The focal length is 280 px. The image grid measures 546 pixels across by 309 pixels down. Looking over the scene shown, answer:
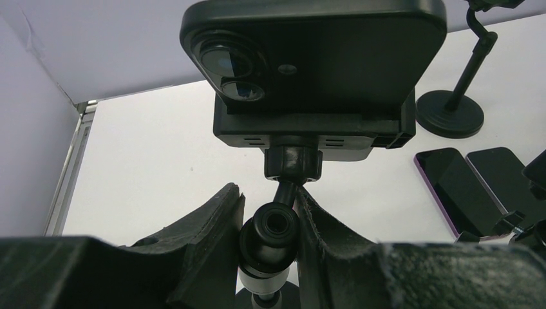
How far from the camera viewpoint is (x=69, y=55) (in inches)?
20.81

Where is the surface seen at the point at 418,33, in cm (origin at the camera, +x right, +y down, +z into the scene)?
(3.8, -3.3, 7.4)

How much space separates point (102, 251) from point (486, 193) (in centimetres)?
47.8

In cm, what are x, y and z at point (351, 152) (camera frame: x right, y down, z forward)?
(3.7, -0.2, 14.1)

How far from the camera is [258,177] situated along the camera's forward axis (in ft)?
1.453

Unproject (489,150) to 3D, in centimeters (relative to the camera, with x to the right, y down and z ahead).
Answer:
(33.4, -1.2, 43.4)

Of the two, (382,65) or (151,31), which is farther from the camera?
(151,31)

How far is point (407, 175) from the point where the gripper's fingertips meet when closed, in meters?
0.345

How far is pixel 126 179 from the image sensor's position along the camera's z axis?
45.9 cm

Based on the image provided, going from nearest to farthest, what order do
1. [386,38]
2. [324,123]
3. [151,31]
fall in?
[386,38]
[324,123]
[151,31]

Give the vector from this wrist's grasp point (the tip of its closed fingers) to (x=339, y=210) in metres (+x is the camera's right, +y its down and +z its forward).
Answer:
(0.094, 0.059, 0.247)

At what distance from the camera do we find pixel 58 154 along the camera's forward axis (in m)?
0.524

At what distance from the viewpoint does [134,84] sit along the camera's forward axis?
1.974 feet

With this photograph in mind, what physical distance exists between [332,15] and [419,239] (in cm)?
36.9

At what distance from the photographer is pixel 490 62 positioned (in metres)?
0.585

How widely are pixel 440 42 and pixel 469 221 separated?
0.378 m

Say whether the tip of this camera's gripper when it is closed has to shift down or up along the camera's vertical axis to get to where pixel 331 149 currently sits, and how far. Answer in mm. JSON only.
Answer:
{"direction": "up", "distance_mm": 21}

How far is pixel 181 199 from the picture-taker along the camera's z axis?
0.426 meters

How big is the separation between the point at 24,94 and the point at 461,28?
939 mm

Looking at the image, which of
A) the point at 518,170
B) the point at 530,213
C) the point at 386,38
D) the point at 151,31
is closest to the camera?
the point at 386,38

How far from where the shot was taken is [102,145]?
1.671 ft

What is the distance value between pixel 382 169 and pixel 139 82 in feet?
1.723

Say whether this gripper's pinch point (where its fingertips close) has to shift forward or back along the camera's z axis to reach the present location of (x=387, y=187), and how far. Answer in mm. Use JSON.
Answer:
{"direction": "forward", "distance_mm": 266}

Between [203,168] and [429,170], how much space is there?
1.161 ft

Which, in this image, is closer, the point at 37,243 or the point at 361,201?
the point at 37,243

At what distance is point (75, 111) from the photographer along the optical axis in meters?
0.603
